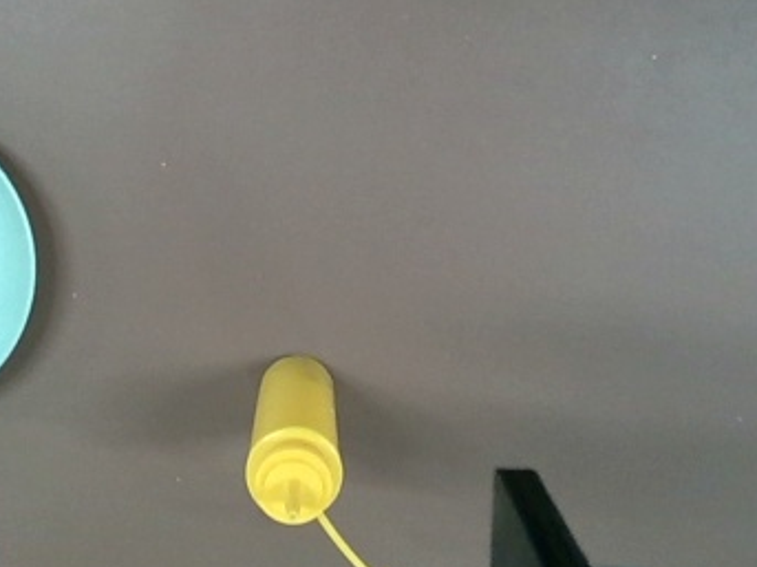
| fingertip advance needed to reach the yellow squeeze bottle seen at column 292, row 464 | 23.6 cm |
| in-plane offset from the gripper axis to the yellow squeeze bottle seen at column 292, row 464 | right: 0.7 cm, down: 10.7 cm |
